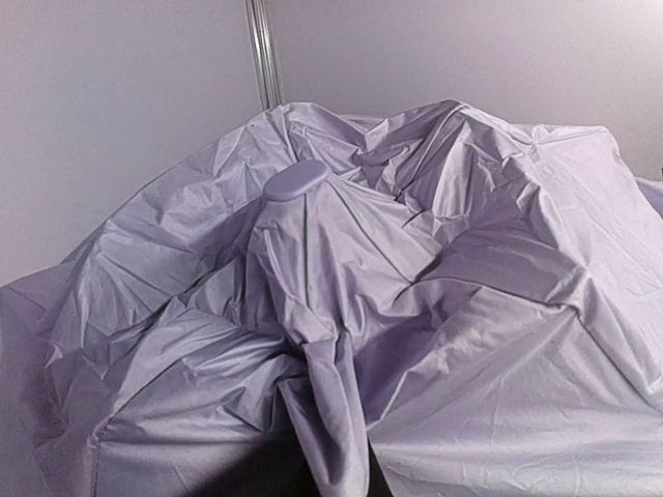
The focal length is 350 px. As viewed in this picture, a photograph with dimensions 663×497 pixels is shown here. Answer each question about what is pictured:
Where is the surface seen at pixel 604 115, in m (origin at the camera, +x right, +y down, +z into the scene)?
(0.454, -0.239, 0.443)

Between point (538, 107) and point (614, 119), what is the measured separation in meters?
0.144

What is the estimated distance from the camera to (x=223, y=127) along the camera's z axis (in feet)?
2.030

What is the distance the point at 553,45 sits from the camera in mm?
432

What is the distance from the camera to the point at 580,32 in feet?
1.304

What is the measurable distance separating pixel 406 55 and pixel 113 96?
0.493 m

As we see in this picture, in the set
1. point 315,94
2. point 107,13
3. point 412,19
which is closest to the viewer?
point 107,13

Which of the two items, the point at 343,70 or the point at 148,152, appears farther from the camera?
the point at 343,70

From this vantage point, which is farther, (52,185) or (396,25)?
(396,25)

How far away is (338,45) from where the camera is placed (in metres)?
0.594

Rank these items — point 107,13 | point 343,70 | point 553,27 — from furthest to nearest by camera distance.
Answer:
1. point 343,70
2. point 553,27
3. point 107,13

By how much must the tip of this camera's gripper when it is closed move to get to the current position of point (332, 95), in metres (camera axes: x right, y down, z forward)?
(-0.013, -0.376, 0.564)

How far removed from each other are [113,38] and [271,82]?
36.6cm

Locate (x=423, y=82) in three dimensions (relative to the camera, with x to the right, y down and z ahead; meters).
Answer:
(0.153, -0.312, 0.565)

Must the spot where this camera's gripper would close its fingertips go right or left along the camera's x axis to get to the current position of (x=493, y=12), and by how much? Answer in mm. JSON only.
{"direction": "right", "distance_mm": 261}

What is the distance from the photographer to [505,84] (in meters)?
0.506

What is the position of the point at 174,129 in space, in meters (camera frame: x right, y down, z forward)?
(-0.275, -0.212, 0.520)

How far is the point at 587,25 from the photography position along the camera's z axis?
384 mm

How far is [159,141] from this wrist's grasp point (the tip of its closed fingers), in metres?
0.552

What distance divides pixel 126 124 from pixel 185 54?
0.173 metres

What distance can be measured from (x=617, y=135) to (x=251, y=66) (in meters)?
0.720

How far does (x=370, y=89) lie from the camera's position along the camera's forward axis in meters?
0.616

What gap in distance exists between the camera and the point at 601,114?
445 mm

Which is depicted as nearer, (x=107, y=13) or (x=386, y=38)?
(x=107, y=13)

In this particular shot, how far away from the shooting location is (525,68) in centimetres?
47.6

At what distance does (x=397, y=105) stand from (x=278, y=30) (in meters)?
0.307
